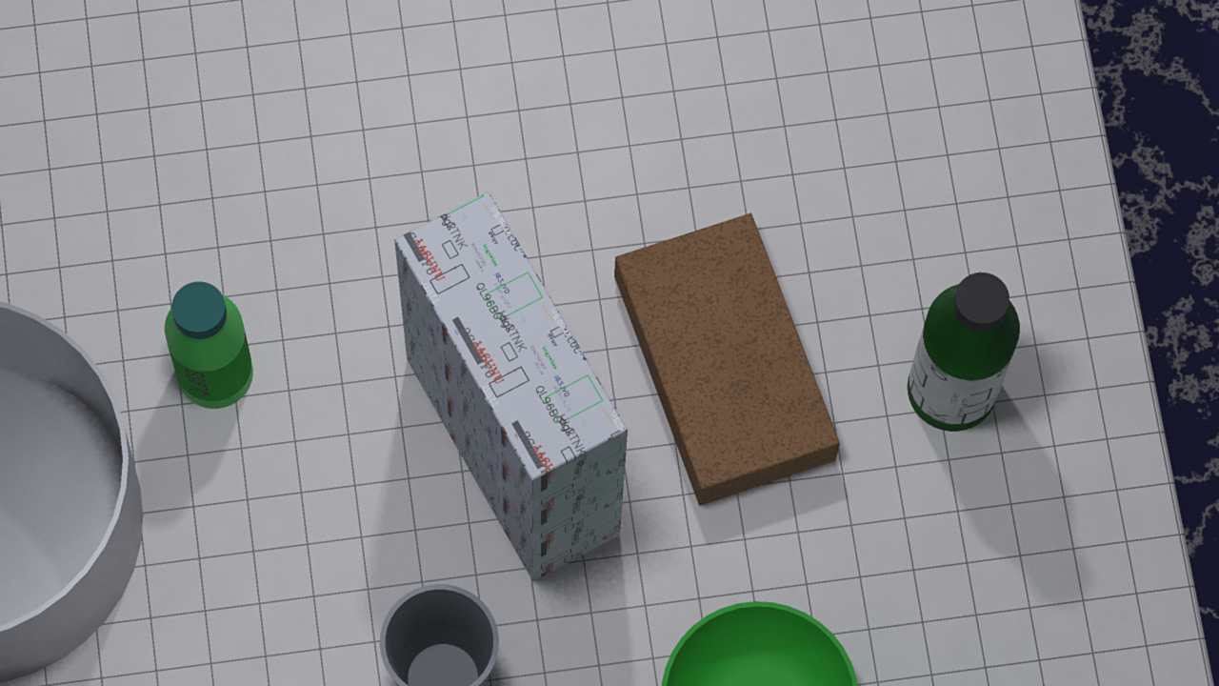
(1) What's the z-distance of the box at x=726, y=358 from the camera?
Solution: Roughly 2.23 m.
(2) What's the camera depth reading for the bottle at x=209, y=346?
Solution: It's 2.17 m away.
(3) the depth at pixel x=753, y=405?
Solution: About 2.22 m.
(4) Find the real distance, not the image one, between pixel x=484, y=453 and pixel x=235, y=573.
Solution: Roughly 0.18 m.
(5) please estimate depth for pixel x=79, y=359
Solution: That's 2.16 m.
